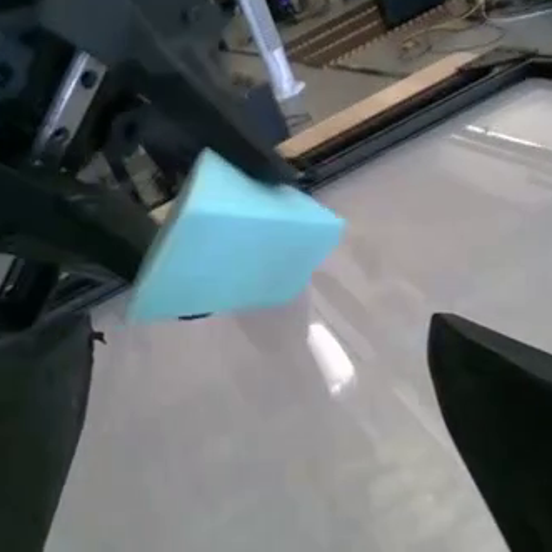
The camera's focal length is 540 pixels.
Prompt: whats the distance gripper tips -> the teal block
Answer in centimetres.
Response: 2.7 centimeters.

